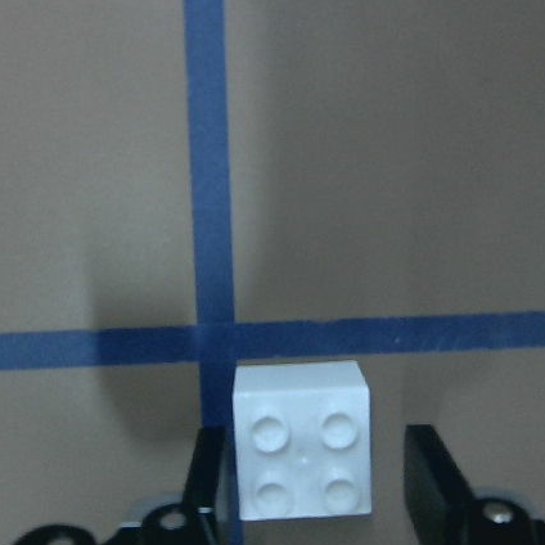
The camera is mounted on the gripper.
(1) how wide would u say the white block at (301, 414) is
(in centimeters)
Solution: 3.1
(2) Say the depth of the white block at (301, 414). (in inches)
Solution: 5.4
